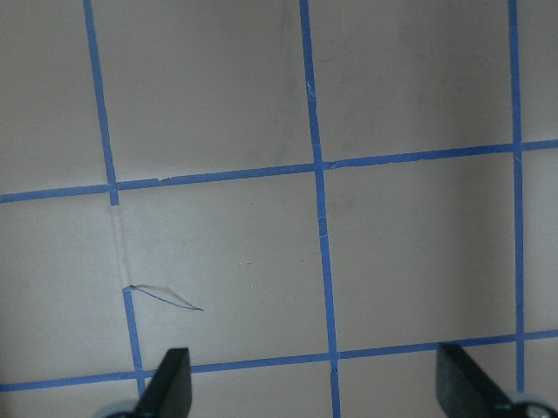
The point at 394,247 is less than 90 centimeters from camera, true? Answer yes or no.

yes

